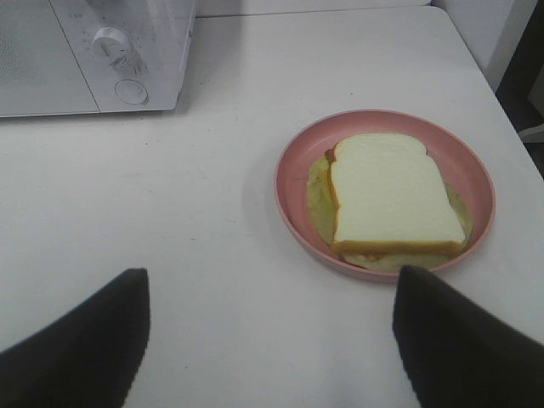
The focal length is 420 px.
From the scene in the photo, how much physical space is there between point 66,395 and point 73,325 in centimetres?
1.5

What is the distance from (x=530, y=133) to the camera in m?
1.309

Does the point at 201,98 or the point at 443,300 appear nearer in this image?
the point at 443,300

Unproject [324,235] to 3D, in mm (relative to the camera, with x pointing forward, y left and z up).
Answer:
(389, -48, -44)

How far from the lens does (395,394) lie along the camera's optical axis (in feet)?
1.057

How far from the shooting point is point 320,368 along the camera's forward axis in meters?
0.337

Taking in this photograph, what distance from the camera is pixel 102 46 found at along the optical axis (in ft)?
1.419

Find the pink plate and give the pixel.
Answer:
(293, 166)

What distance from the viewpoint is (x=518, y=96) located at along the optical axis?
1.521 m

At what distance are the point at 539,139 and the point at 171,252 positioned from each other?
1321mm

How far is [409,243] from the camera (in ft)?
1.153

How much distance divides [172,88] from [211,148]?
8.4 cm

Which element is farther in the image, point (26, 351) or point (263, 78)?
point (263, 78)

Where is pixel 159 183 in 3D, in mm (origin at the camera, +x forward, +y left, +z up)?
(467, 124, 5)

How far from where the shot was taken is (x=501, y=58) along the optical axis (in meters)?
0.562

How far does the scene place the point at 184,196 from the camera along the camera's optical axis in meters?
0.454

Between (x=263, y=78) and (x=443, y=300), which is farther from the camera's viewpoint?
(x=263, y=78)

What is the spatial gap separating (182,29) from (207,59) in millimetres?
60
